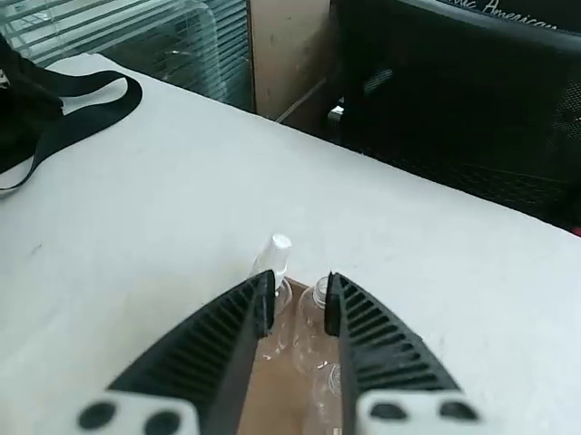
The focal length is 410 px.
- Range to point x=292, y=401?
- It's roughly 34.7 centimetres from the lens.
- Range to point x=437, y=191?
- It's roughly 52.3 centimetres from the lens.
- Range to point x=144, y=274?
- It's roughly 43.0 centimetres from the lens.
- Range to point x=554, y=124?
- It's roughly 53.8 centimetres from the lens.
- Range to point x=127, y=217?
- It's roughly 47.8 centimetres from the lens.
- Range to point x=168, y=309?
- It's roughly 40.4 centimetres from the lens.
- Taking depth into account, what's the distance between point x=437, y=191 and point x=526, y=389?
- Looks like 24.8 centimetres.
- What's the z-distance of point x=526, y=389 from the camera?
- Looks like 35.8 centimetres.
